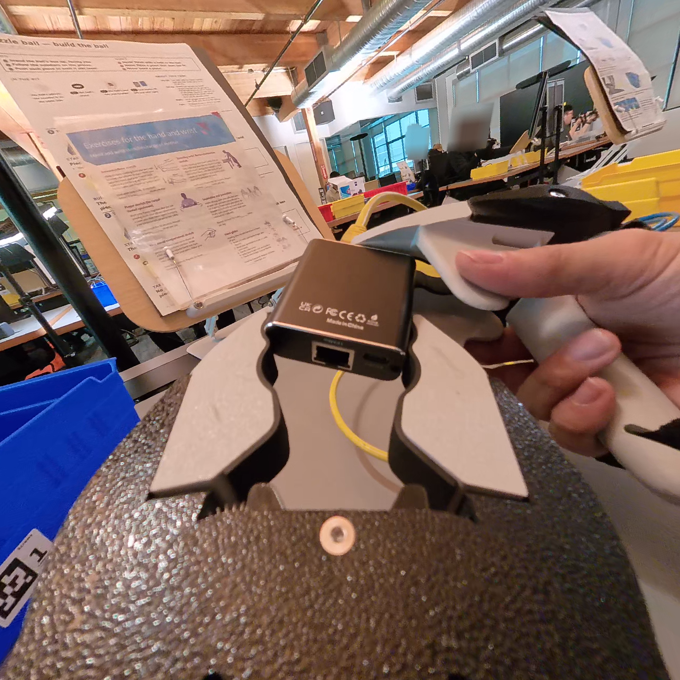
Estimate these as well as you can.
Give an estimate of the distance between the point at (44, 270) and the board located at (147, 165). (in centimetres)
227.5 cm

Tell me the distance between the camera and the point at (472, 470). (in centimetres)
6.3 cm

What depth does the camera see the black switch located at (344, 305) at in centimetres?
10.9 cm

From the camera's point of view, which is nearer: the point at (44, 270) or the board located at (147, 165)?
the board located at (147, 165)

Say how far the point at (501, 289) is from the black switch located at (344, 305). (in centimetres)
6.0 cm

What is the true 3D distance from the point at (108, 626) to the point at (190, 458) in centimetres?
2.9 cm

